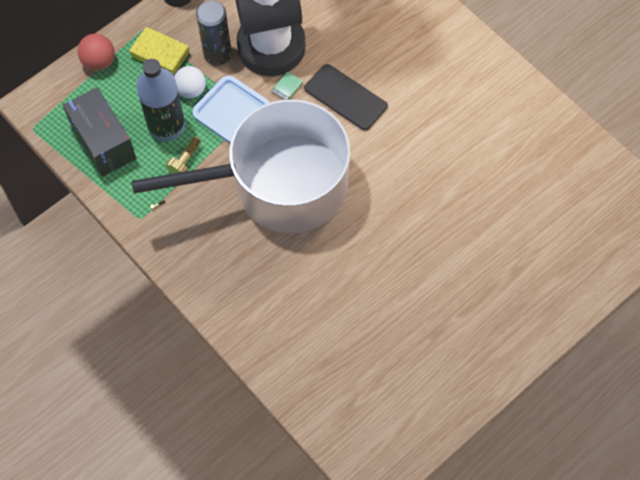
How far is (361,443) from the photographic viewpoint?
195.9cm

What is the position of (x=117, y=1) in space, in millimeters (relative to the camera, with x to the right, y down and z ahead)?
(-445, -525, 2716)

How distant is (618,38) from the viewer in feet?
10.922

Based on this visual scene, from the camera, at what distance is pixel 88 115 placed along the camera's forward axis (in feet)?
7.023

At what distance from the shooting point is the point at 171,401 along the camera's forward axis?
2916 millimetres

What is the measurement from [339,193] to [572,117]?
46.0 centimetres

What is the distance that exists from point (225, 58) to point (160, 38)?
12.6 cm

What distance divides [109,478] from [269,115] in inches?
44.08

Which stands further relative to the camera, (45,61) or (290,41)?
(45,61)

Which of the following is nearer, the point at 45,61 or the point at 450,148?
the point at 450,148

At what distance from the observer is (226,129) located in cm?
220.4

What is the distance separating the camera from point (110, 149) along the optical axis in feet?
6.931

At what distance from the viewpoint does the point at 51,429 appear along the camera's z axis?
2.892m

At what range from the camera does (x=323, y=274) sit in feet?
6.840

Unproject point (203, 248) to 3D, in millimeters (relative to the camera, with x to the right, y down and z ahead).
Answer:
(-199, 15, 2109)

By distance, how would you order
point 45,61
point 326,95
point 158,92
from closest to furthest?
point 158,92 < point 326,95 < point 45,61

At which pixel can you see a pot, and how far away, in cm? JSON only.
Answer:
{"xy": [280, 166], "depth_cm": 217.0}

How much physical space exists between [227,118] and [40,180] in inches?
37.72

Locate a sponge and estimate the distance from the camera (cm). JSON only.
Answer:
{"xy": [160, 50], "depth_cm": 224.9}
